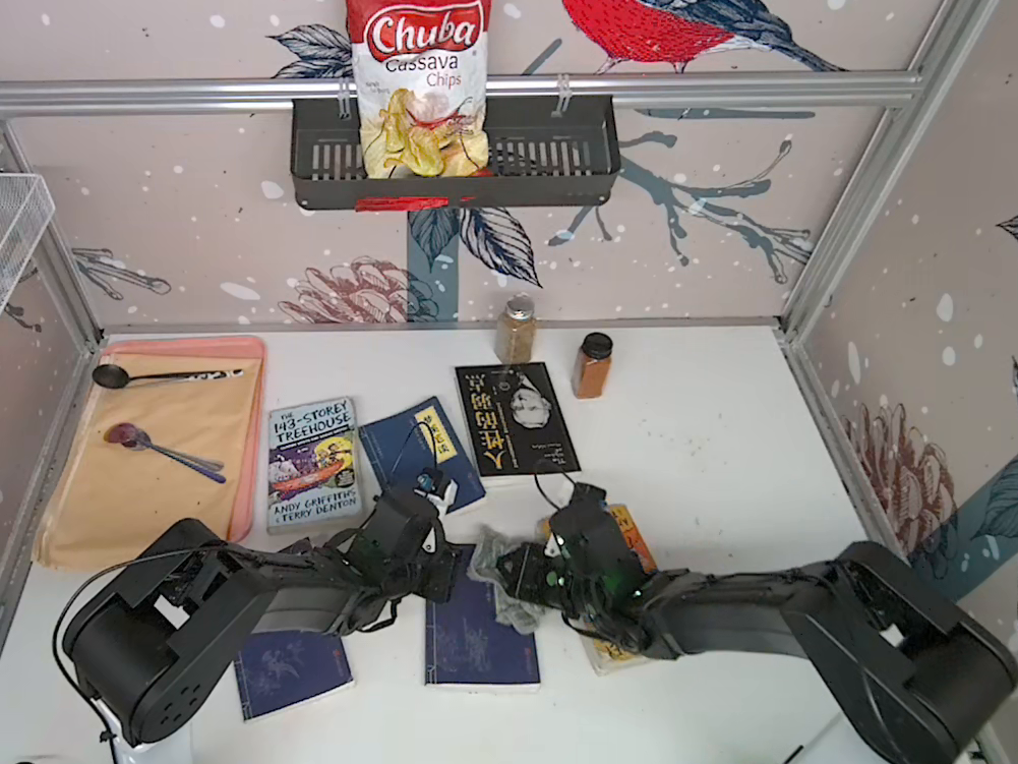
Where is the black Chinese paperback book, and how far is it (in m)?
(517, 424), 1.085 m
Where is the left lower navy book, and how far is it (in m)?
(277, 672), 0.863 m
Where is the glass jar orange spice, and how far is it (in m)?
(590, 372), 1.097 m
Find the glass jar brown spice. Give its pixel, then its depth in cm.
(517, 337), 112.6 cm
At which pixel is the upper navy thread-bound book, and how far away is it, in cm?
(401, 445), 107.7 cm
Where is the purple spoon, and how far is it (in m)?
(125, 433), 1.091 m
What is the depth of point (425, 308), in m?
1.27
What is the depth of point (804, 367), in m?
1.24
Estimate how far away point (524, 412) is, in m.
1.10
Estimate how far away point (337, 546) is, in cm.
78.0
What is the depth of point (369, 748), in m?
0.83
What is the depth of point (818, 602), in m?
0.49
